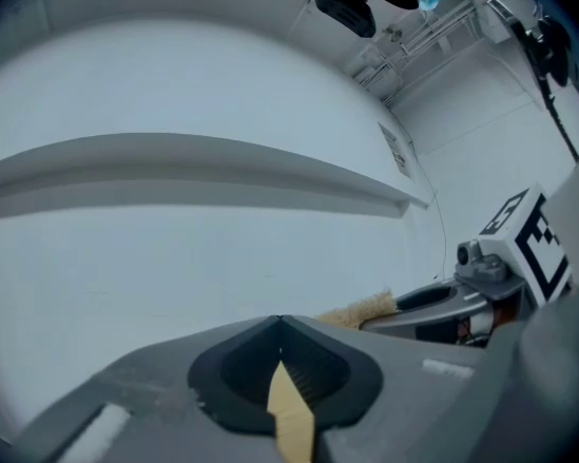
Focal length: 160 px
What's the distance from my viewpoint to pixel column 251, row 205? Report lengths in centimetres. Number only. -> 57.6
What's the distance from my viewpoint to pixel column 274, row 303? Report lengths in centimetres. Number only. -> 54.4
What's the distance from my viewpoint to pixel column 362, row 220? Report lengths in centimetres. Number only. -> 93.5
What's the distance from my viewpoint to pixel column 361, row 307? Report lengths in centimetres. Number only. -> 13.2
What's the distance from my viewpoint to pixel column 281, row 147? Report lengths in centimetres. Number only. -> 51.5
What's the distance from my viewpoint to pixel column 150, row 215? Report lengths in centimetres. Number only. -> 38.4
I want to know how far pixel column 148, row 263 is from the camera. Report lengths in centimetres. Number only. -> 35.8
